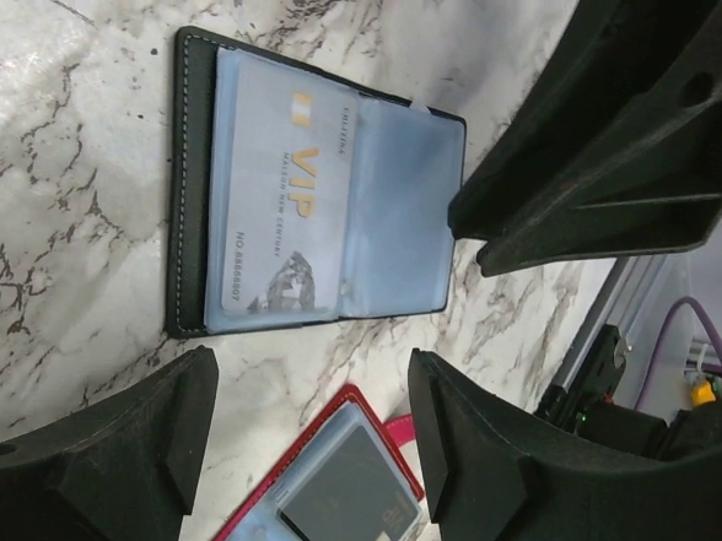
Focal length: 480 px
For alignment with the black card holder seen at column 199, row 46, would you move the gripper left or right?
Left.
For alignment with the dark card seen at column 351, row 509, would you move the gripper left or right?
Right.
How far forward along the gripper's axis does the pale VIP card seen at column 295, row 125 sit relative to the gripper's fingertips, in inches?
Approximately 3.2 in.
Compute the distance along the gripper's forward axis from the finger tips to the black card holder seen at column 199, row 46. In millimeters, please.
Approximately 82 mm.
